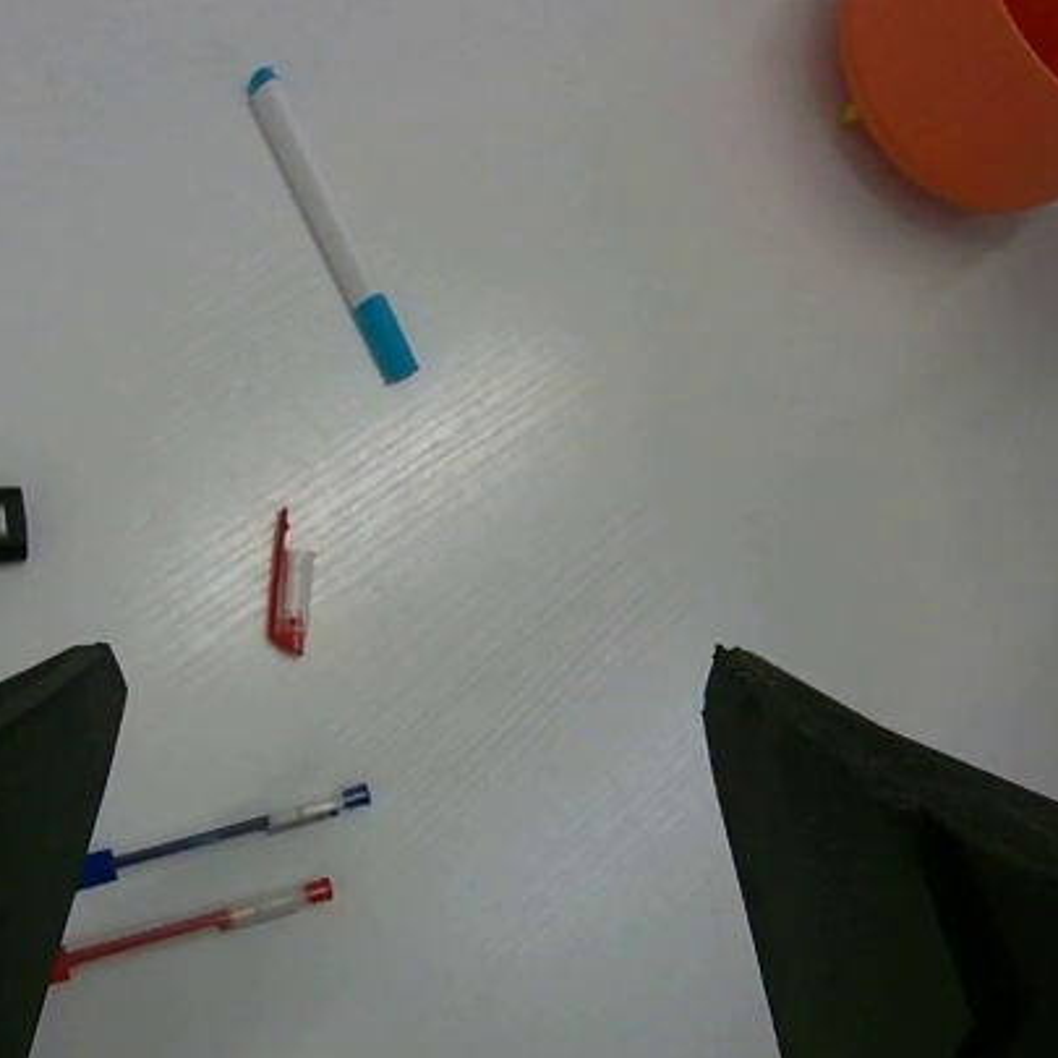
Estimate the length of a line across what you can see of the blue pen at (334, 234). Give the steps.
True span ≈ 12.2 cm
Edges: (255, 74), (404, 376)
Span in the image = sqrt((404 - 255)^2 + (376 - 74)^2) = 337 px
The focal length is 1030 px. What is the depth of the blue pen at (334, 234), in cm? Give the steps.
Distance from the camera = focal length * true span / span in the image = 1030 * 12.2 / 337 = 37.3 cm
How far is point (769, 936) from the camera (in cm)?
12.0
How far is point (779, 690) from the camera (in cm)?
12.0
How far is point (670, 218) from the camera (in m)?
0.423
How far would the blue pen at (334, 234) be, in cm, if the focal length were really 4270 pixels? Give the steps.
Distance from the camera = focal length * true span / span in the image = 4270 * 12.2 / 337 = 154.6 cm
